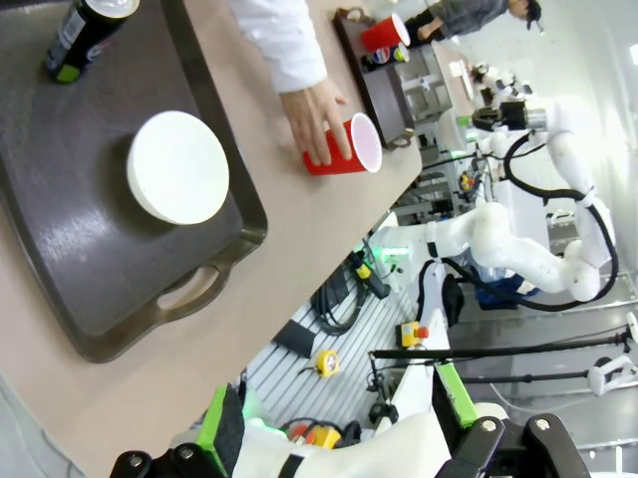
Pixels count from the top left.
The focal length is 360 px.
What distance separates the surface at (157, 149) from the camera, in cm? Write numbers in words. thirty centimetres
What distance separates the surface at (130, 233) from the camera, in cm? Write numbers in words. thirty-two centimetres
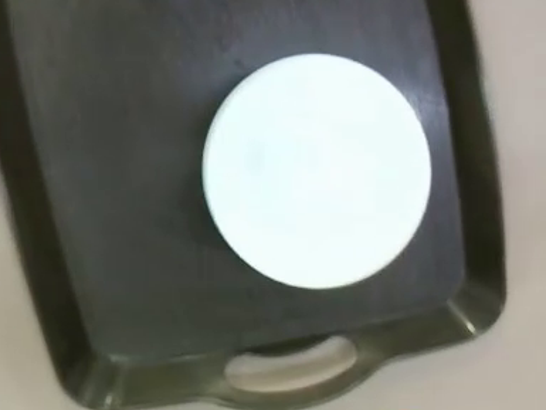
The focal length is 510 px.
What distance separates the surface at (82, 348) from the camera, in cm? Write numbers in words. thirty centimetres
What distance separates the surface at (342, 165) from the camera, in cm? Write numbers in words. twenty-five centimetres
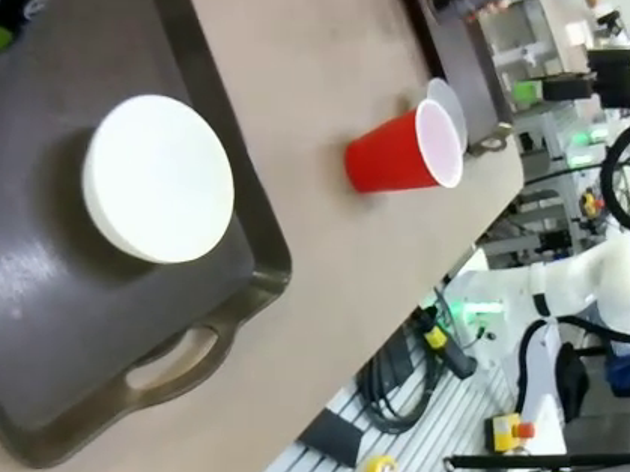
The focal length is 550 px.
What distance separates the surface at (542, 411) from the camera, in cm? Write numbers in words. one hundred twenty-five centimetres
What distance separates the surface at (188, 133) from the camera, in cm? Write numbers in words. thirty-seven centimetres
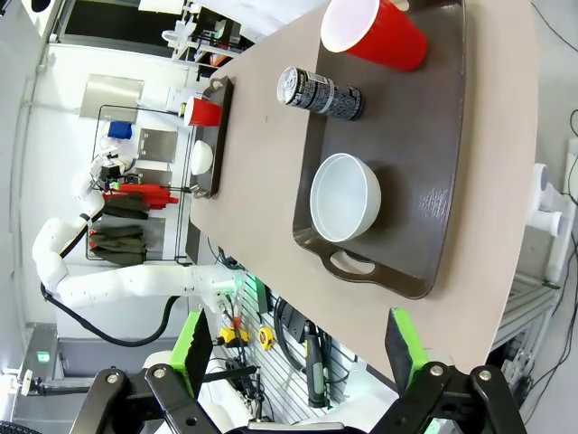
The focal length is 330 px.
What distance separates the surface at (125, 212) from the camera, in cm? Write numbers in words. three hundred sixty-five centimetres
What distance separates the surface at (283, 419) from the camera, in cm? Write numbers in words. eighty-seven centimetres
